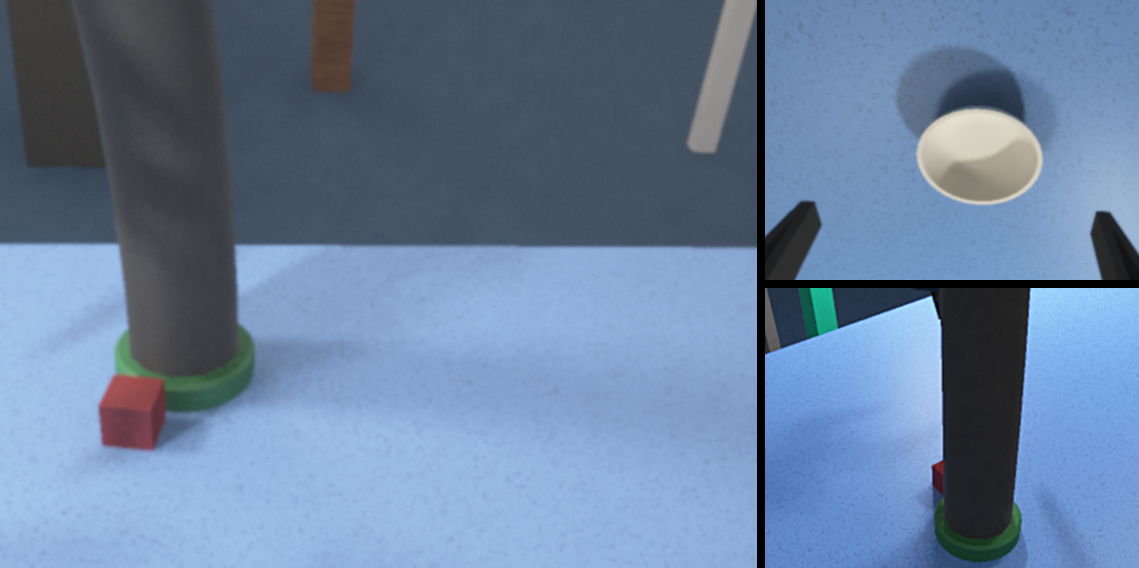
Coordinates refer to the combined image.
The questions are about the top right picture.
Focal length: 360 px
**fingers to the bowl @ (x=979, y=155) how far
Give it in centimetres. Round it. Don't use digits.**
thirteen centimetres

